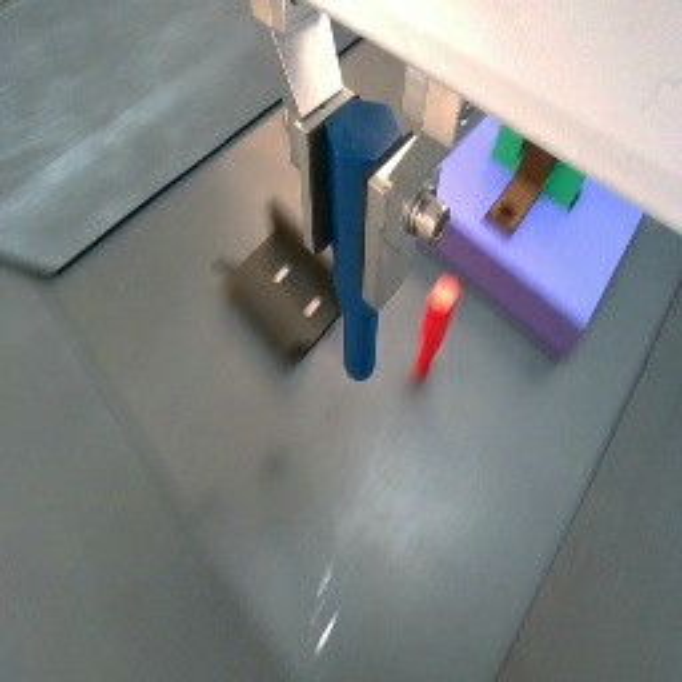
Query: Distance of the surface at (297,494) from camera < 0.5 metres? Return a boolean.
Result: True
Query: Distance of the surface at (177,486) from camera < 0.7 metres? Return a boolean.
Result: True
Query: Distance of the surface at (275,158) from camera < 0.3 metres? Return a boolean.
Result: False
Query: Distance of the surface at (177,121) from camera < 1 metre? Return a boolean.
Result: True
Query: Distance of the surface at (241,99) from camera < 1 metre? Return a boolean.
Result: True
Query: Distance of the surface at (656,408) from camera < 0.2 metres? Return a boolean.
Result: False
